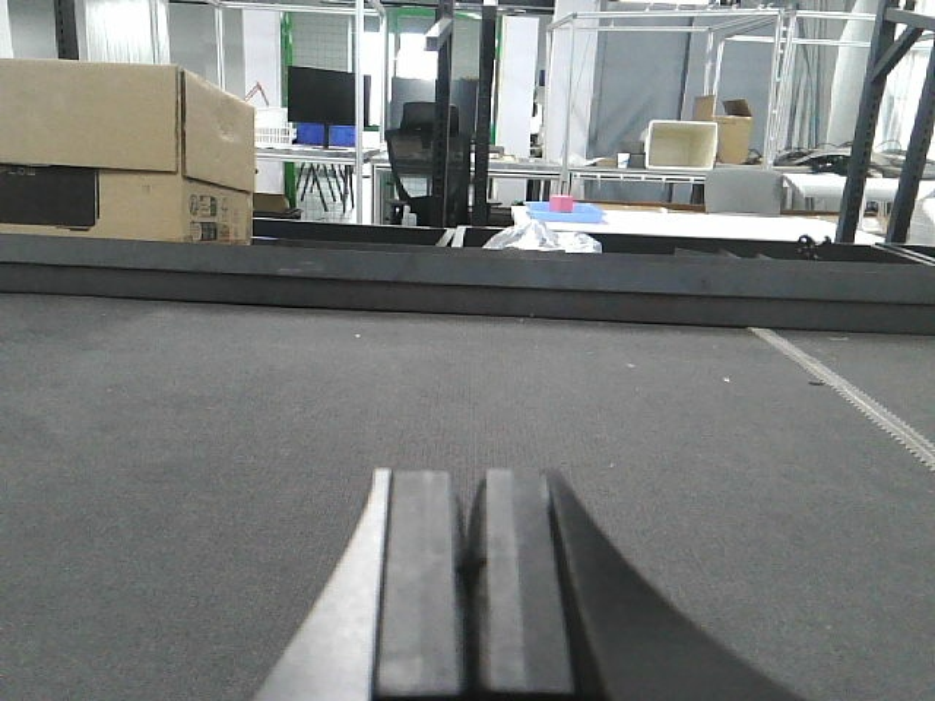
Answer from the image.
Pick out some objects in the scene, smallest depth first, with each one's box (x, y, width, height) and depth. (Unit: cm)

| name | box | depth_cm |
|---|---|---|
| brown cardboard box | [0, 60, 256, 182] | 89.4 |
| white plastic bag | [484, 219, 118, 34] | 159.6 |

